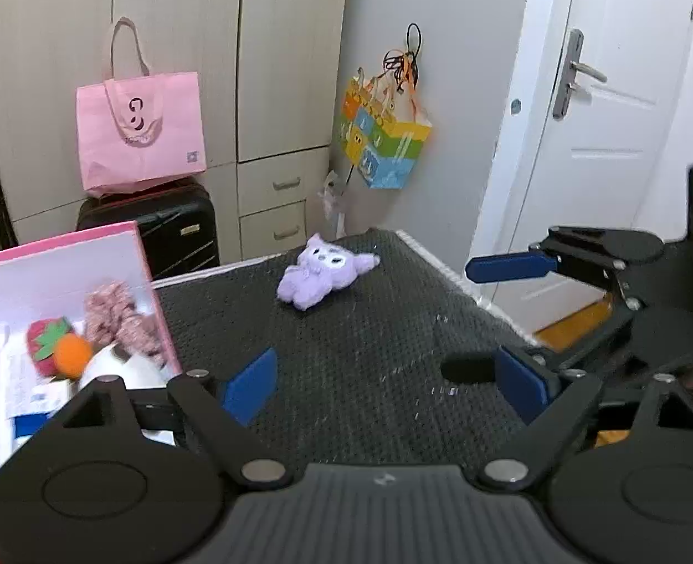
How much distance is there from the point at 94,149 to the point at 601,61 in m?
1.236

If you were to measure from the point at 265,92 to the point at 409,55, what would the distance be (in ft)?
1.429

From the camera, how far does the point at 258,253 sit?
4.308ft

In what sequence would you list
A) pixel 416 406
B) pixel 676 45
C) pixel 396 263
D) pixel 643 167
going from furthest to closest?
pixel 643 167 → pixel 676 45 → pixel 396 263 → pixel 416 406

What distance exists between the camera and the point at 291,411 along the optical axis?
355 mm

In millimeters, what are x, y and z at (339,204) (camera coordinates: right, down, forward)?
(-25, -255, 1349)

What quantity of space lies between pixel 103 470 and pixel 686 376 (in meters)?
0.196

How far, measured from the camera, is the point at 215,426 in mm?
75

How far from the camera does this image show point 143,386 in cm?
27.8

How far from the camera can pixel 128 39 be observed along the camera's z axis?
77.5 centimetres

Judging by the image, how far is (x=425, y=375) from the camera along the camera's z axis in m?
0.392

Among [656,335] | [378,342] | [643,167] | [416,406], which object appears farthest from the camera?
[643,167]

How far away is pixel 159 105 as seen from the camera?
0.833 metres

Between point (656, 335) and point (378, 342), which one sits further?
point (378, 342)

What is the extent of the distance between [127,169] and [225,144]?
0.343 meters

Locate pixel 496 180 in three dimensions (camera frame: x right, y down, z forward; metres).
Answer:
(0.330, -0.223, 0.854)

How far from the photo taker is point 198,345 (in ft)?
1.323

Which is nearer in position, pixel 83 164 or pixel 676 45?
pixel 83 164

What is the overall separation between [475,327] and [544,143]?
0.637m

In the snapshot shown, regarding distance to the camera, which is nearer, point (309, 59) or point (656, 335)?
point (656, 335)

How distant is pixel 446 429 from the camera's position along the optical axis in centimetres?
34.3

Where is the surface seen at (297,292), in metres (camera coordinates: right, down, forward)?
(-0.054, 0.012, 0.449)

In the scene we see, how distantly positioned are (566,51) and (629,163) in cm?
59.8
